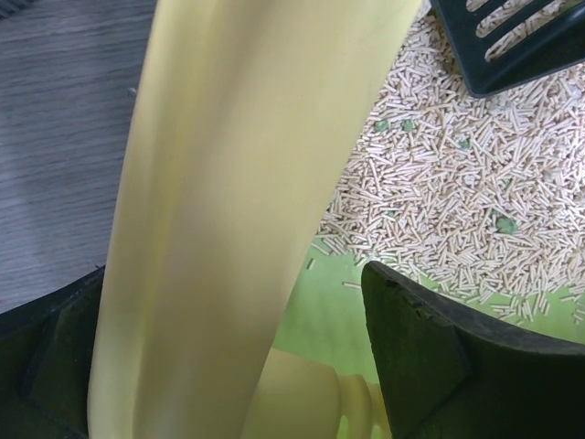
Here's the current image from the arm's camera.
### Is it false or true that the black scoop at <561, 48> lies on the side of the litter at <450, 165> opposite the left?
true

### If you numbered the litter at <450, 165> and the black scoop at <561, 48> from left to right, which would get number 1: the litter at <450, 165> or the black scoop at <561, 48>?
the litter

